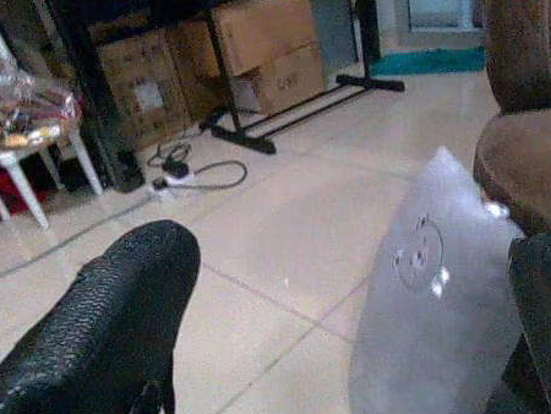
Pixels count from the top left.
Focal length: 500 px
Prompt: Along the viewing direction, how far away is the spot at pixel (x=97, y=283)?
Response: Approx. 7.2 centimetres

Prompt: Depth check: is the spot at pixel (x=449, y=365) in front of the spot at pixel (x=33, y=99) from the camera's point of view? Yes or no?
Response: Yes

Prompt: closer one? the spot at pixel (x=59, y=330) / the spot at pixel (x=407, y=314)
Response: The spot at pixel (x=59, y=330)

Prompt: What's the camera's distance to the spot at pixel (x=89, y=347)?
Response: Approx. 6.5 centimetres

